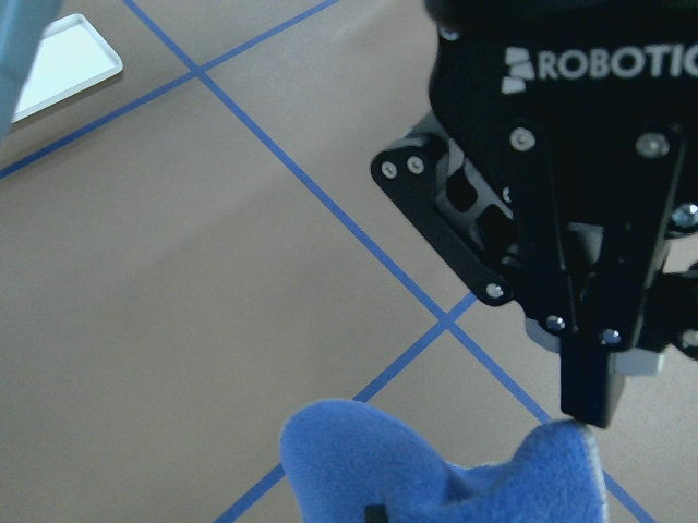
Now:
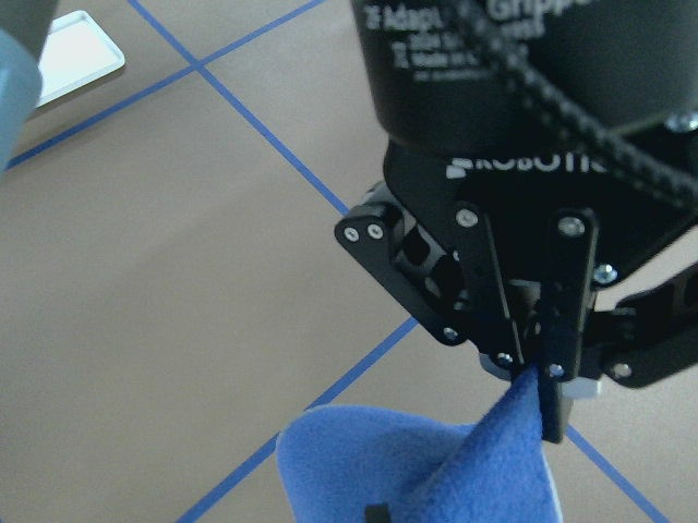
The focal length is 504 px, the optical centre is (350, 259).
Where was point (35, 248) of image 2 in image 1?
[24, 264]
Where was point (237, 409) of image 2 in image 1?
[236, 438]
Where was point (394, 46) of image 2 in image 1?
moved
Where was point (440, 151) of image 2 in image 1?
moved
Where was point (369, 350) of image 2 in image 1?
[377, 374]
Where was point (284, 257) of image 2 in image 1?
[287, 274]
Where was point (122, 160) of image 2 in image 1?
[118, 171]
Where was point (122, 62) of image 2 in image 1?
[119, 68]
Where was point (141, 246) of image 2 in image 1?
[136, 262]
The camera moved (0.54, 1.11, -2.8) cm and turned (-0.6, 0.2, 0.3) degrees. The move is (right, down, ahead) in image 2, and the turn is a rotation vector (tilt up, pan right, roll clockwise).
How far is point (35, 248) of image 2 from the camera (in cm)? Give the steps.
In image 1: (24, 264)
Lens distortion: small
With the camera's turn undone = (24, 264) rotated by (0.6, -0.2, -0.3) degrees = (22, 260)
Shift in x = 22 − 35 = -13 px
Pixels from centre = 22 − 350 = -328 px
Depth = (focal length × move right − pixels from centre × move ahead) / shift = (504 × 0.54 − (-328) × (-2.8)) / (-13) = (272.16 − 918.4) / (-13) = -646.24 / (-13) = 49.7 cm
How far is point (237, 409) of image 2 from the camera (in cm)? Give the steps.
In image 1: (236, 438)
Lens distortion: small
With the camera's turn undone = (236, 438) rotated by (0.6, -0.2, -0.3) degrees = (235, 433)
Shift in y = 433 − 409 = 24 px
Pixels from centre = 433 − 259 = 174 px
Depth = (focal length × move down − pixels from centre × move ahead) / shift = (504 × 1.11 − 174 × (-2.8)) / 24 = (559.44 − (-487.2)) / 24 = 1046.64 / 24 = 43.6 cm
